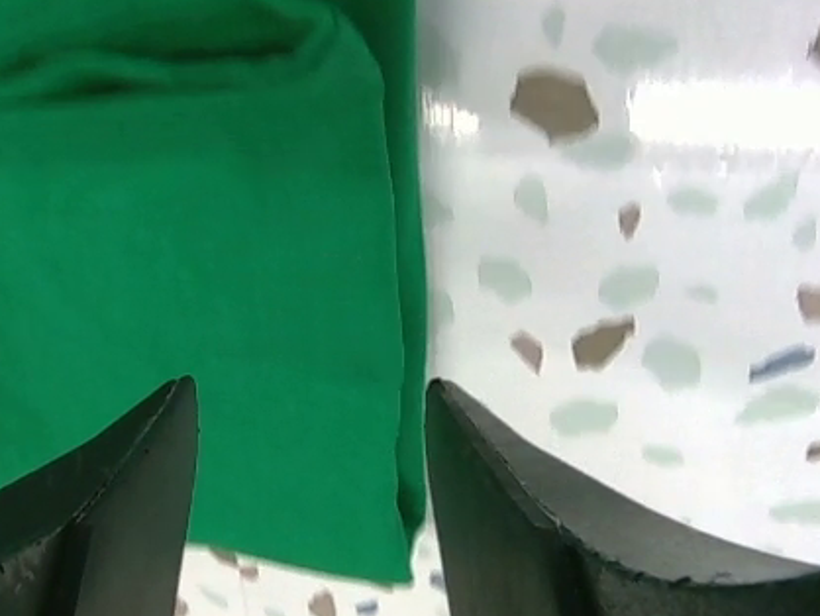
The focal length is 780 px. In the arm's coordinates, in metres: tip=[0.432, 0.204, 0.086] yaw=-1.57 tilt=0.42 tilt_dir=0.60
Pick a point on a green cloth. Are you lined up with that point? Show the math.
Green cloth: at (46, 93)
Spot straight below the gripper: (367, 253)
Gap right in the picture ≈ -0.082 m
Gap up in the picture ≈ 0.038 m
Picture right, in the arm's axes = (cos(yaw), sin(yaw)) = (cos(-1.57), sin(-1.57)) = (0.001, -1.000)
Picture up, in the arm's axes = (-sin(yaw), cos(yaw)) = (1.000, 0.001)
Move = gap right * picture right + gap up * picture up = -0.082 * (0.001, -1.000) + 0.038 * (1.000, 0.001) = (0.038, 0.082) m
Target = tip + move = (0.432, 0.204) + (0.038, 0.082) = (0.470, 0.286) m
Distance to move = sqrt(0.038^2 + 0.082^2) = 0.090 m
Lined up (within 0.02 m)? 0.090 >= 0.02, so no
